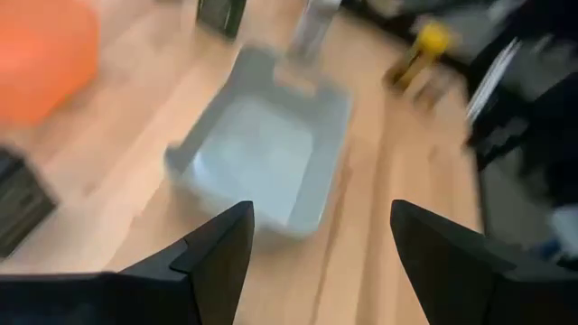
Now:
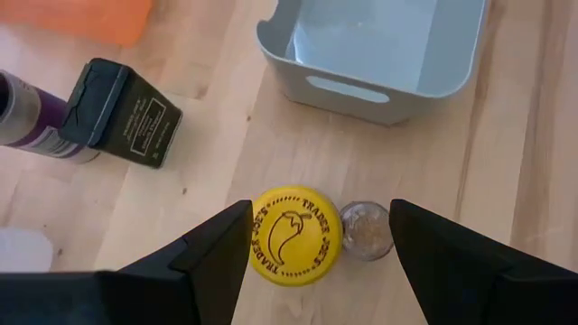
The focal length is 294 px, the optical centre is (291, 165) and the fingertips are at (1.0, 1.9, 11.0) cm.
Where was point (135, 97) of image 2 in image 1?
[13, 183]
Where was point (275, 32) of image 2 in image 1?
[179, 157]
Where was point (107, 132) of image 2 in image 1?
out of view
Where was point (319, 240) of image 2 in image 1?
out of view
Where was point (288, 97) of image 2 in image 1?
[175, 213]
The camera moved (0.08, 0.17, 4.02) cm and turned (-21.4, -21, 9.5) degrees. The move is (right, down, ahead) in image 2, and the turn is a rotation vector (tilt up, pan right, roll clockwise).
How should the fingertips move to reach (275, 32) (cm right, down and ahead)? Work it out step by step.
Same point in image 1: (179, 157)
Lens distortion: small, but there's too little parallax to triangulate reliably
Depth ~ 22.0 cm
Right of the camera = (x - centre x) * depth / focal length = (275 - 291) * 22.0 / 294 = -1.2 cm
Down from the camera = (y - centre y) * depth / focal length = (32 - 165) * 22.0 / 294 = -10.0 cm
Offset = (right, down, depth) - fingertips = (-1.2, -10.0, 22.0) - (1.0, 1.9, 11.0) = (-2.2, -11.9, 11.0) cm
Is that point where the fingertips would close? no
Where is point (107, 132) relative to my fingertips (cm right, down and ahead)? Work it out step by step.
Same point in image 1: out of view, so can't triangulate
Depth ~ 18.0 cm
Right of the camera ~ -11.4 cm
Down from the camera ~ -2.1 cm
Offset = (right, down, depth) - fingertips = (-11.4, -2.1, 18.0) - (1.0, 1.9, 11.0) = (-12.4, -4.0, 7.0) cm
Is that point where the fingertips would close? no
